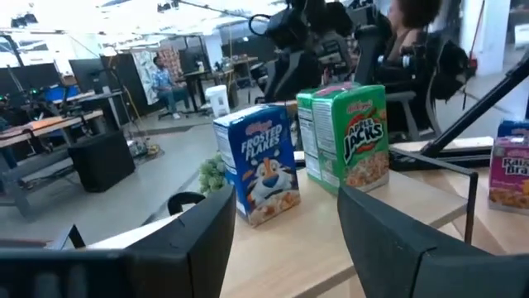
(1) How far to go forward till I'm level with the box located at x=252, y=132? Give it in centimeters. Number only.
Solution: 17
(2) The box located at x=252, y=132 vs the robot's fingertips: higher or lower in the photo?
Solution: higher
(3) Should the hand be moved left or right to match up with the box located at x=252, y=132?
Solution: left
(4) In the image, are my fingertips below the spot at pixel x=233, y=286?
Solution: no
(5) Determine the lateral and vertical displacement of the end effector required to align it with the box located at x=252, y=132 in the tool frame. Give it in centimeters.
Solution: 2 left, 2 down
